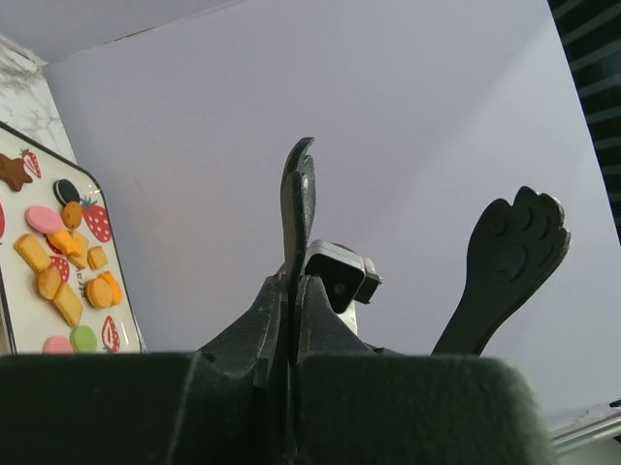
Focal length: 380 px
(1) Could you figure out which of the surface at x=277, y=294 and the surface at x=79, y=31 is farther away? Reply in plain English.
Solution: In this photo, of the surface at x=277, y=294 and the surface at x=79, y=31, the more distant one is the surface at x=79, y=31.
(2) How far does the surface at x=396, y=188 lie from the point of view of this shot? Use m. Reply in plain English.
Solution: The z-distance from the camera to the surface at x=396, y=188 is 0.746 m.
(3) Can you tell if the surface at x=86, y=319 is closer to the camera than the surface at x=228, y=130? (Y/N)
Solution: Y.
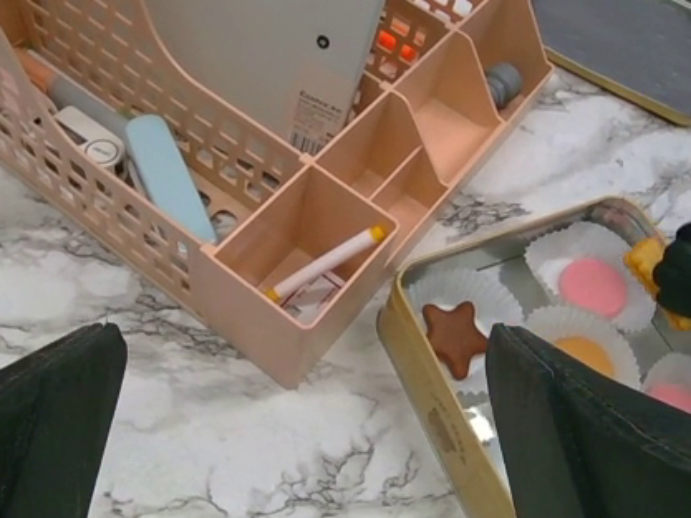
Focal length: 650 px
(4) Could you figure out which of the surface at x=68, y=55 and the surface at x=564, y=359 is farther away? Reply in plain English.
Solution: In this photo, of the surface at x=68, y=55 and the surface at x=564, y=359, the more distant one is the surface at x=68, y=55.
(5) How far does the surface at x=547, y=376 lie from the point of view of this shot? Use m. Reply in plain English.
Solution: The z-distance from the camera to the surface at x=547, y=376 is 0.111 m.
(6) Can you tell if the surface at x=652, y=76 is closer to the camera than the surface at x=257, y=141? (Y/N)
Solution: N.
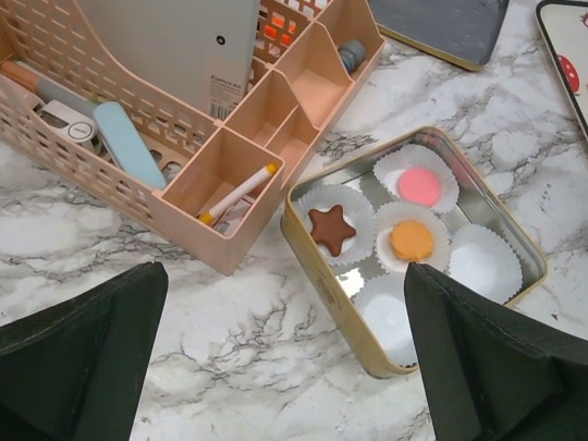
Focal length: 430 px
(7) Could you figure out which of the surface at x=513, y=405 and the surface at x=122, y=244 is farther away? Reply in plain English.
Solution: In this photo, of the surface at x=513, y=405 and the surface at x=122, y=244, the more distant one is the surface at x=122, y=244.
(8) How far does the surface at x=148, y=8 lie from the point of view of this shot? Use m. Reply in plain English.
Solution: The z-distance from the camera to the surface at x=148, y=8 is 0.355 m.
